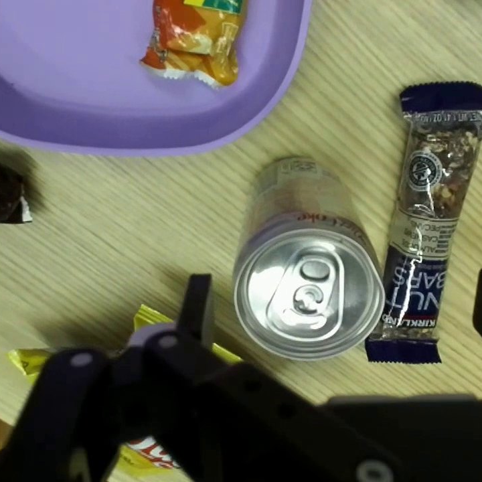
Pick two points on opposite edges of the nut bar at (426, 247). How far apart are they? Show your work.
Actual span ≈ 15.8 cm
Edge pixels: (410, 364), (450, 82)
Span in pixels = √((450 - 410)² + (364 - 82)²) = 285 px
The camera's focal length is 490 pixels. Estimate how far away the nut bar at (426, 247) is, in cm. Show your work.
Depth = focal length × actual span / span in pixels = 490 × 15.8 / 285 = 27.2 cm
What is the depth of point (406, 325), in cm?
27.7
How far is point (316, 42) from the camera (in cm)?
24.2
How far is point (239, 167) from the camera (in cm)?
26.6
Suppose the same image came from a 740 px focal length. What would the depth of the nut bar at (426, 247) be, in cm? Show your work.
Depth = focal length × actual span / span in pixels = 740 × 15.8 / 285 = 41.0 cm
